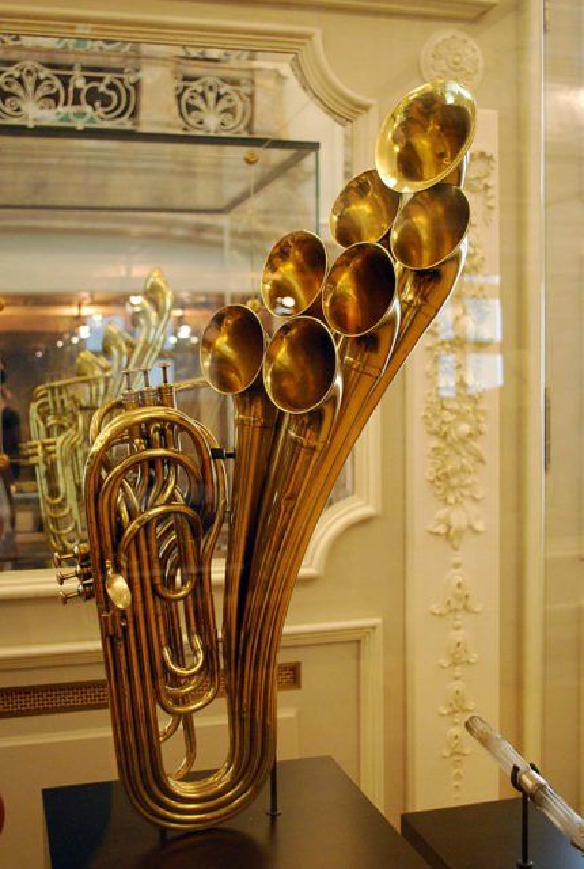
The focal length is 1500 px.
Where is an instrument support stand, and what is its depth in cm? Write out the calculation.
Pixel: (524, 820)
Edges: (518, 766), (526, 868)
Size in the image = √((526 − 518)² + (868 − 766)²) = 102 px
Real size ≈ 12.6 cm
Distance = focal length × real size ÷ size in the image = 1500 × 12.6 ÷ 102 = 185.3 cm
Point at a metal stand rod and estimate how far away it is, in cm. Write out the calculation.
Pixel: (273, 793)
Edges: (273, 816), (275, 761)
Size in the image = √((275 − 273)² + (816 − 761)²) = 55 px
Real size ≈ 7.0 cm
Distance = focal length × real size ÷ size in the image = 1500 × 7.0 ÷ 55 = 190.9 cm
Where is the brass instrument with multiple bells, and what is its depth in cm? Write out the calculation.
Pixel: (268, 473)
Edges: (121, 777), (436, 82)
Size in the image = √((436 − 121)² + (777 − 82)²) = 763 px
Real size ≈ 90.1 cm
Distance = focal length × real size ÷ size in the image = 1500 × 90.1 ÷ 763 = 177.1 cm
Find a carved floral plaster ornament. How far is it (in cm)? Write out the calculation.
Pixel: (452, 59)
Edges: (423, 48), (484, 69)
Size in the image = √((484 − 423)² + (69 − 48)²) = 65 px
Real size ≈ 10.5 cm
Distance = focal length × real size ÷ size in the image = 1500 × 10.5 ÷ 65 = 242.3 cm
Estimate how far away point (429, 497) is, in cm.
245.6
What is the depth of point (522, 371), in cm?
249.2
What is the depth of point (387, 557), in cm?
245.2
